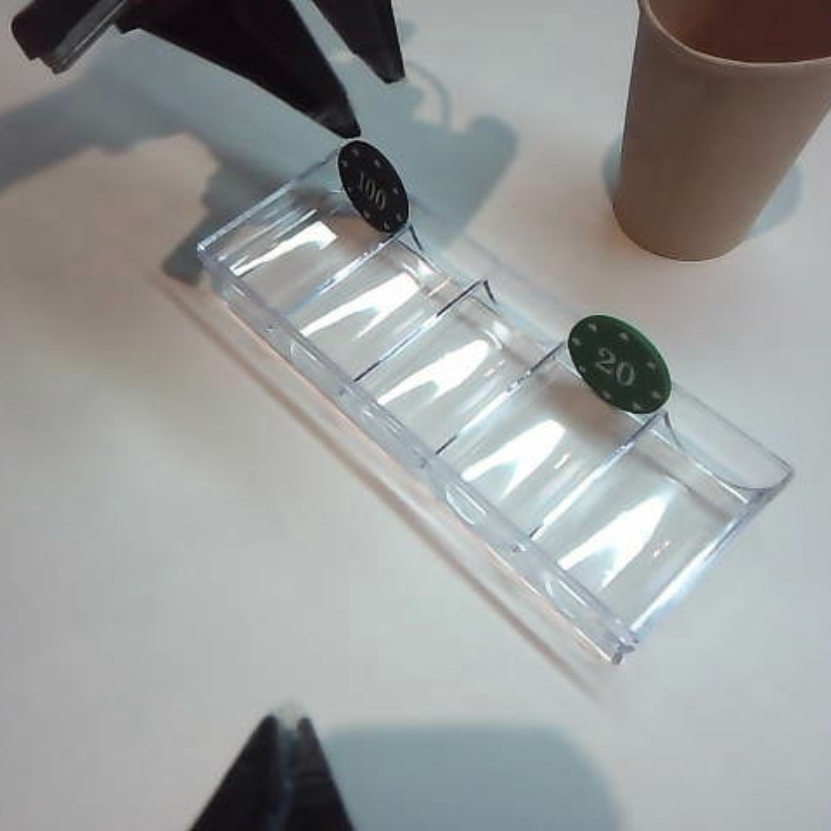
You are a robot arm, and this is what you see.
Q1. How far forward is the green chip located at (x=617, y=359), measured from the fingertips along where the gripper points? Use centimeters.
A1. About 16.9 cm along the axis.

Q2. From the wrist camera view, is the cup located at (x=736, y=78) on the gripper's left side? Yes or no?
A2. No

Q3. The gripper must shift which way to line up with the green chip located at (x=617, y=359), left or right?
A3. Easy: right.

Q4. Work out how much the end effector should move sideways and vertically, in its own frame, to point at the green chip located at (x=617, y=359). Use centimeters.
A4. Move 9.0 cm to the right and 3.8 cm down.

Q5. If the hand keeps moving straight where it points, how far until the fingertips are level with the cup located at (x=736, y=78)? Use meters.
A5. 0.187 m from the fingertips.

